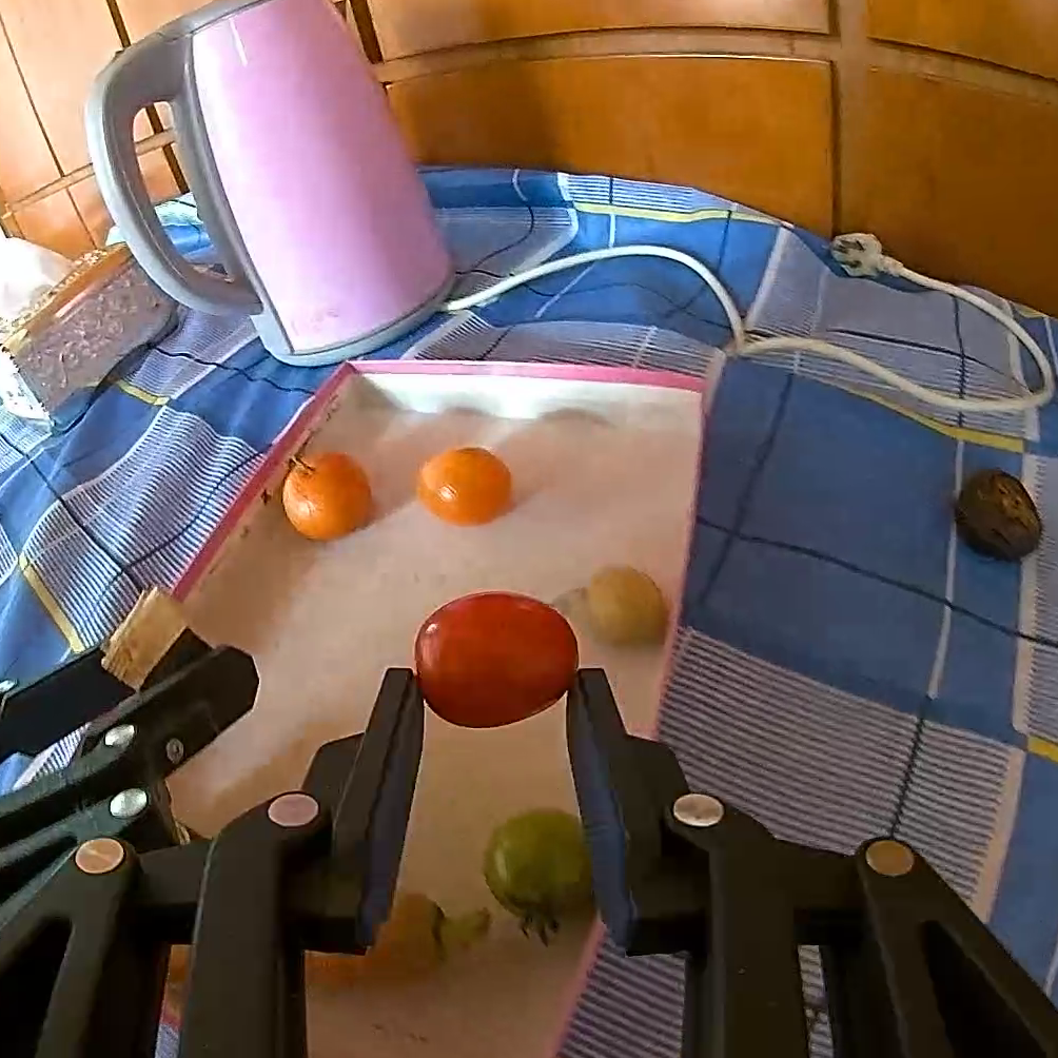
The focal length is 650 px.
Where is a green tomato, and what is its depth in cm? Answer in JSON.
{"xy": [536, 864], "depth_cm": 14.9}
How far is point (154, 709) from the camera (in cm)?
12.4
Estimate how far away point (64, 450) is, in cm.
42.7
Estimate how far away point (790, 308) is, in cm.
34.2
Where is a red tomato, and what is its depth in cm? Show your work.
Pixel: (496, 657)
Edge pixels: (418, 683), (573, 632)
Apparent size = sqrt((573 - 418)^2 + (683 - 632)^2) = 163 px
Real size: about 3.0 cm
Distance = focal length * real size / apparent size = 650 * 3.0 / 163 = 12.0 cm
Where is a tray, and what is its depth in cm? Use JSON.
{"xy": [508, 372], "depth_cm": 30.6}
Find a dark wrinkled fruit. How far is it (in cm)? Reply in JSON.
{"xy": [997, 513], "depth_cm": 20.7}
